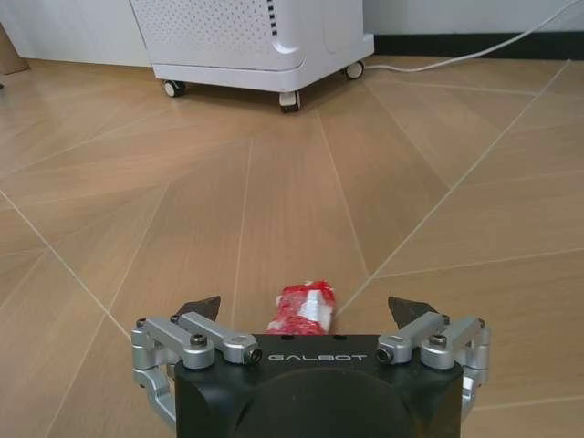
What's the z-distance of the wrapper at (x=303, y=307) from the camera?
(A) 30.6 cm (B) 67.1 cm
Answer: (A) 30.6 cm
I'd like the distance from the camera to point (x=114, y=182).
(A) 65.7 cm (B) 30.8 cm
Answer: (A) 65.7 cm
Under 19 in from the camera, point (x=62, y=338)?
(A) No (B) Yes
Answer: (B) Yes
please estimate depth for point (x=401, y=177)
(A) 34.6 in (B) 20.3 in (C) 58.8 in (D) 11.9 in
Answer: (B) 20.3 in
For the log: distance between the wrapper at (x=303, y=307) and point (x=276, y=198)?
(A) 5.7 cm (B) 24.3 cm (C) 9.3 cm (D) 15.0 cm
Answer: (B) 24.3 cm
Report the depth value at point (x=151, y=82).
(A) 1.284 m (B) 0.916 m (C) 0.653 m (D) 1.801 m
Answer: (A) 1.284 m
